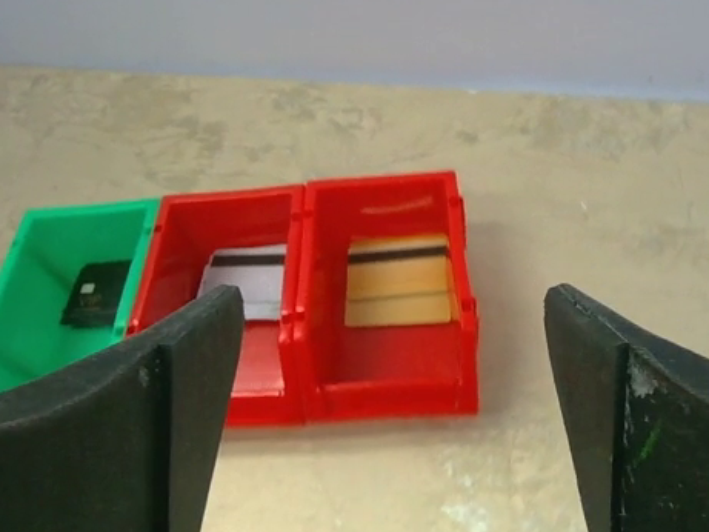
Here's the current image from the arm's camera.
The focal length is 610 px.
how far away is pixel <648, 360> from the camera in this shot
Report lengths in millimetres. -> 93 mm
how far away is pixel <288, 157> from the camera in this shot
Report lengths in millimetres. -> 617 mm
how far away is pixel <555, 228> from the camera in this shot
Report lengths in millimetres. -> 513 mm
how far away is pixel <33, 99> from the camera in this shot
Report lengths in millimetres. -> 748 mm
how far away is pixel <177, 136> from the camera in this shot
Report lengths in millimetres. -> 664 mm
how far away is pixel <336, 531> from the camera in this shot
Report lengths in millimetres. -> 414 mm
Distance between pixel <648, 360> and pixel <177, 136> please
Report lengths in millimetres. -> 639 mm
What is the distance between the camera and pixel <45, 486>? Report lengths in millimetres. -> 71 mm
